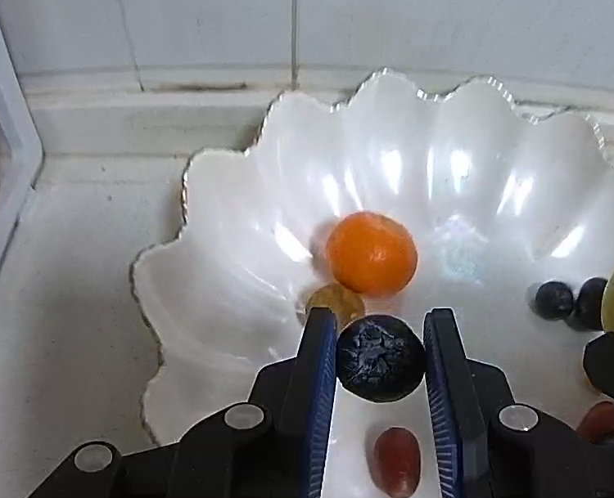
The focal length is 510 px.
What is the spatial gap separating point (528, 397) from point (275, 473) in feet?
0.632

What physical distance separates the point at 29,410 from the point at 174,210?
0.495ft

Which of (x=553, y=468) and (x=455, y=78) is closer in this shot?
(x=553, y=468)

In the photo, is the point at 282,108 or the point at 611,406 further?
the point at 282,108

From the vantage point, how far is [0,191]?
28.2 cm

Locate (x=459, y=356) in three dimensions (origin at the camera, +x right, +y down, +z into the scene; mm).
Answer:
(30, 22, 95)

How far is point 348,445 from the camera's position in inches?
8.34

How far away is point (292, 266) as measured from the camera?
256 millimetres

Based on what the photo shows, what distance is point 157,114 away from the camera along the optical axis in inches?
12.20

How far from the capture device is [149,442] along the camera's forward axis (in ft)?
0.718

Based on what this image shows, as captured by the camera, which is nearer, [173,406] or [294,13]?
[173,406]

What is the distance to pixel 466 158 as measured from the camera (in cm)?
28.5

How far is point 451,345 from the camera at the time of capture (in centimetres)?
10.0

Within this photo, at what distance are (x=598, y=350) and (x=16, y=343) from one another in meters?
0.279

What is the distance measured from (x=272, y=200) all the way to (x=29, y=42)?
20.6 cm

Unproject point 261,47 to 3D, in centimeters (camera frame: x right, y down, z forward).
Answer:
(-3.0, -12.1, 28.8)

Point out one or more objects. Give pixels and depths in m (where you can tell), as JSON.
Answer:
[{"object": "dark blue berry", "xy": [381, 360], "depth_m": 0.112}, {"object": "small brown fruit", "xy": [334, 298]}, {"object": "white scalloped bowl", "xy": [239, 260], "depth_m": 0.237}]

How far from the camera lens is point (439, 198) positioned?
288 mm
